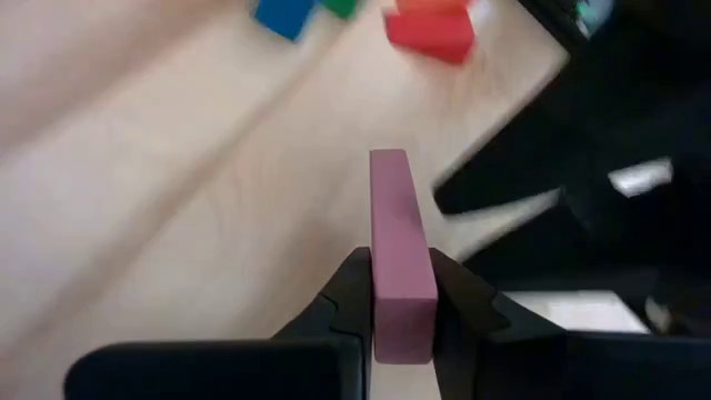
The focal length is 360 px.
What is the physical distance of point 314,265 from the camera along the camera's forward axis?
15.2 cm

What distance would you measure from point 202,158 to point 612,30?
5.53 inches

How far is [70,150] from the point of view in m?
0.123

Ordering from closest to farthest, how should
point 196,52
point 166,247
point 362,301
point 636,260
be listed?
point 362,301
point 636,260
point 166,247
point 196,52

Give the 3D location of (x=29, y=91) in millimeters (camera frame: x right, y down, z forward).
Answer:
(-113, -38, 123)

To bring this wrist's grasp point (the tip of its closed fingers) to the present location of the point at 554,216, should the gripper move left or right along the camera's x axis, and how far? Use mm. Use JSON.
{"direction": "right", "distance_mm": 55}

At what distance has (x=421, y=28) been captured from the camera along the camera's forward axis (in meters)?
0.242

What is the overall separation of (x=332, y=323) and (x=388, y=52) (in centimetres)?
20.7

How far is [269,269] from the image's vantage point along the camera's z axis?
141 mm

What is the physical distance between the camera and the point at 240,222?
0.142m

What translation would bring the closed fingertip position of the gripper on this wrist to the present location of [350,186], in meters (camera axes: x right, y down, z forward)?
(-0.014, -0.026, 0.067)

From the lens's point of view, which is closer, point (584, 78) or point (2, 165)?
point (584, 78)

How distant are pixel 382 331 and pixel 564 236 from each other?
0.237ft

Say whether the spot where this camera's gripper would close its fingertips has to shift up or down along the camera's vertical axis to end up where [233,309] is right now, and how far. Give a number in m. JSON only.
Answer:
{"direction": "down", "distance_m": 0.020}

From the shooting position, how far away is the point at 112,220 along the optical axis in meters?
0.121

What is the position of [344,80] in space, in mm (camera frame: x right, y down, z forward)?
(-8, -68, 202)

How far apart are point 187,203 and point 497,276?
112 millimetres

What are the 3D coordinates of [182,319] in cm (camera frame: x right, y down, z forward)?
(-5.9, 3.9, 12.0)

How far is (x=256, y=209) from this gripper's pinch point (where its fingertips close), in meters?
0.067

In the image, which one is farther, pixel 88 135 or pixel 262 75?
pixel 262 75

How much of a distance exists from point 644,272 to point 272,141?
5.68 inches

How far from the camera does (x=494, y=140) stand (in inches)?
3.48

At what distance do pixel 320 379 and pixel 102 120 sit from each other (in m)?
0.139

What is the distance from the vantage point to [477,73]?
277mm

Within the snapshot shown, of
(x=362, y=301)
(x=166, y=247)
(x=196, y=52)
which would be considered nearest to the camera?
(x=362, y=301)

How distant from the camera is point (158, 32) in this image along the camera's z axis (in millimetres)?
156
